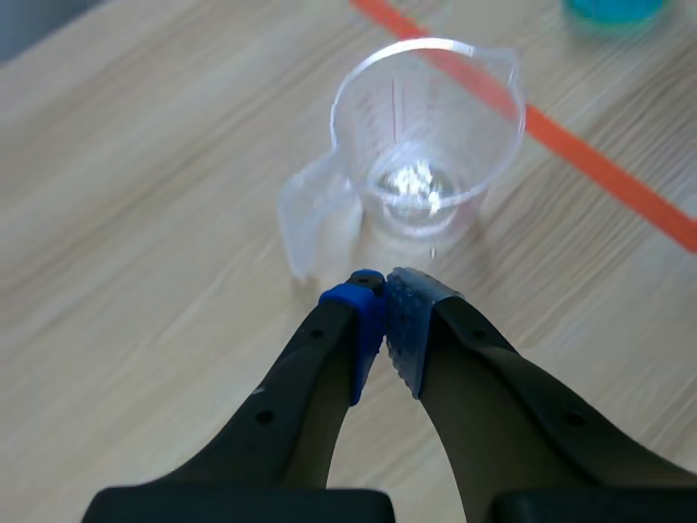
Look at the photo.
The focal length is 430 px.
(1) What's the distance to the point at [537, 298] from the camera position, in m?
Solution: 0.257 m
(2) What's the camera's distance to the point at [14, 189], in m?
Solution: 0.325 m
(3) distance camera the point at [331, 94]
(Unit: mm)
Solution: 328 mm
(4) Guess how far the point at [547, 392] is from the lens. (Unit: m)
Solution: 0.068 m
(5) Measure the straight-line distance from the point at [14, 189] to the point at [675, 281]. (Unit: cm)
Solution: 46.2 cm
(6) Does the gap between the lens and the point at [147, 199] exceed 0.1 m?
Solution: Yes
